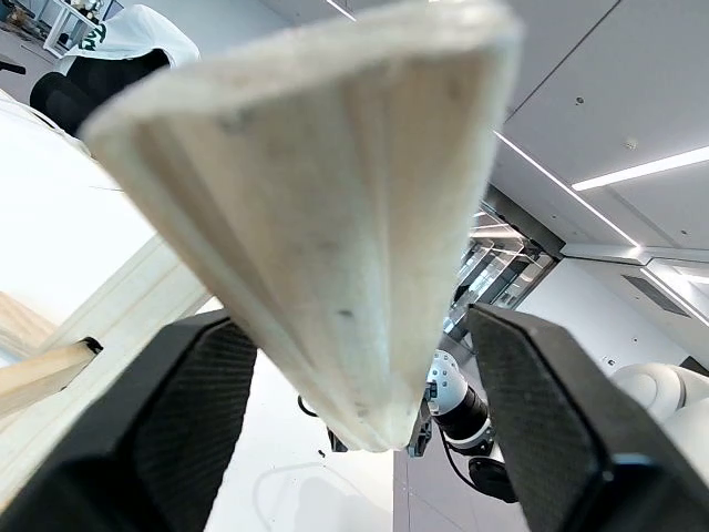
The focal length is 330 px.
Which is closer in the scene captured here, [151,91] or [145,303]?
[151,91]

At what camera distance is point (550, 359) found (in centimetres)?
6.2

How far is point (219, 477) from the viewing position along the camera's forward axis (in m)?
0.069

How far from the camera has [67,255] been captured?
416 millimetres

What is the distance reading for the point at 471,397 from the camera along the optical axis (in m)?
0.395

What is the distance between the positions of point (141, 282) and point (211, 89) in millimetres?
148

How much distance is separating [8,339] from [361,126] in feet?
1.182

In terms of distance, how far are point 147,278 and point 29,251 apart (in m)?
0.363

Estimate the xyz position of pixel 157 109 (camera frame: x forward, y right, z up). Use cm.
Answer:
(3.4, -2.1, 1.8)

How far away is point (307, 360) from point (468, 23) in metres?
0.066

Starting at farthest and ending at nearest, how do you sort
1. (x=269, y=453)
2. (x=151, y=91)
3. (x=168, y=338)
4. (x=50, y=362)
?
(x=269, y=453) → (x=50, y=362) → (x=168, y=338) → (x=151, y=91)

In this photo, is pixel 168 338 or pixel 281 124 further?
pixel 168 338

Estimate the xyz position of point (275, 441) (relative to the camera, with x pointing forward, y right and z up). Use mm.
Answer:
(382, -98, -172)

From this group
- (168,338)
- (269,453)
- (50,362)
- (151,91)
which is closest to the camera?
(151,91)

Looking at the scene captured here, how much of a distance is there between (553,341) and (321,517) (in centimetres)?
35.8

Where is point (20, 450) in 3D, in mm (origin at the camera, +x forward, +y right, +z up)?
(162, -168, -79)

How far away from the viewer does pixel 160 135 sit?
3.6 centimetres

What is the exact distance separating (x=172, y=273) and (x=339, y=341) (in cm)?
12.1

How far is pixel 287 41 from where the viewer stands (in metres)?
0.035

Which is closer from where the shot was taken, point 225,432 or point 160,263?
point 225,432

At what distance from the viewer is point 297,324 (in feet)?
0.212

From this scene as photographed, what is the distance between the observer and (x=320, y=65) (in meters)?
0.033

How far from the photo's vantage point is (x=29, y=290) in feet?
1.104
